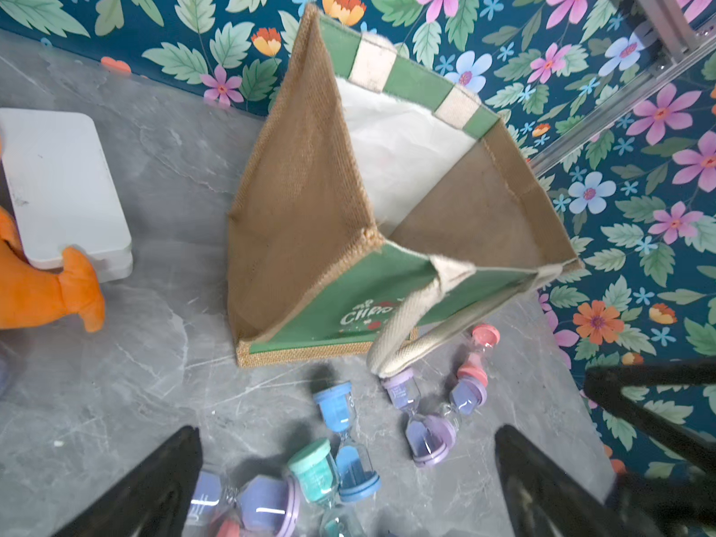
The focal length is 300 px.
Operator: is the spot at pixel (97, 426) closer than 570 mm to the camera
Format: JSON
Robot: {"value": true}
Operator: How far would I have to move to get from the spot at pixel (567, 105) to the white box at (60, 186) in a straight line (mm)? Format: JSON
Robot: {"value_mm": 838}
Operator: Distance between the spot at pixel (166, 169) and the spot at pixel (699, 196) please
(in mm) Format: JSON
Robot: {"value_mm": 867}
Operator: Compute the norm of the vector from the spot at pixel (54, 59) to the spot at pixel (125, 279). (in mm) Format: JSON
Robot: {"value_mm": 274}
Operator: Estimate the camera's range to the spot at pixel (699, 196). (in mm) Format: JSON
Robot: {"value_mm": 551}
